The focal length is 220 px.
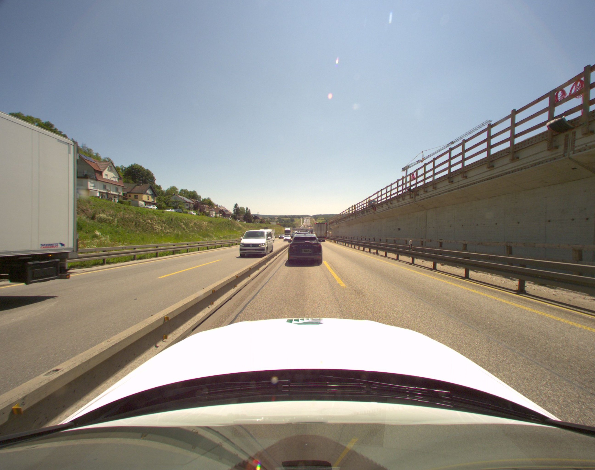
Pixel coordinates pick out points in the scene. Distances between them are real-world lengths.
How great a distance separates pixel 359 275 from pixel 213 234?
49724 mm

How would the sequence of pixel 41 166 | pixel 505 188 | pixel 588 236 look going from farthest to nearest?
pixel 505 188 > pixel 588 236 > pixel 41 166

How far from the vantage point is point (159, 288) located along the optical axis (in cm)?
648

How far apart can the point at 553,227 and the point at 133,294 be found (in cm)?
1421

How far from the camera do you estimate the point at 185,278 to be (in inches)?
316

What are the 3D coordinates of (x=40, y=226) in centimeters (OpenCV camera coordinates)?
(-596, -17, 509)

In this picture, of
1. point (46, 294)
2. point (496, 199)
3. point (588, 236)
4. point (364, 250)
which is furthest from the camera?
point (364, 250)

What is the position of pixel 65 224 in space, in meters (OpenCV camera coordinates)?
(-5.97, -0.22, 5.61)

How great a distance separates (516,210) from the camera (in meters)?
9.88

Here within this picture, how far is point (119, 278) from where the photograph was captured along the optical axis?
8.08m

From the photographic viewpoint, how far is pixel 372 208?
27227 millimetres

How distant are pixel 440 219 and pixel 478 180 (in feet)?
16.3

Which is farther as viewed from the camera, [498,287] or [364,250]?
[364,250]

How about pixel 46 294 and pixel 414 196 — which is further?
pixel 414 196

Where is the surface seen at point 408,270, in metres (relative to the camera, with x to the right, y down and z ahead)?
(4.55, 1.54, 9.47)

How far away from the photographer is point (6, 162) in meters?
4.51

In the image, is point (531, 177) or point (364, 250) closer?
point (531, 177)

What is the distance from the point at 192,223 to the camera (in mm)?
52315

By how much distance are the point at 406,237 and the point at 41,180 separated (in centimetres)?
1895

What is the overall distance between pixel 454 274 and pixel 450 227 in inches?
286

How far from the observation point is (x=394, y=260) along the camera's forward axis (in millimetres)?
12965

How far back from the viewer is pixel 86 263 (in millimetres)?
6177

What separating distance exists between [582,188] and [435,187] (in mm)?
6876
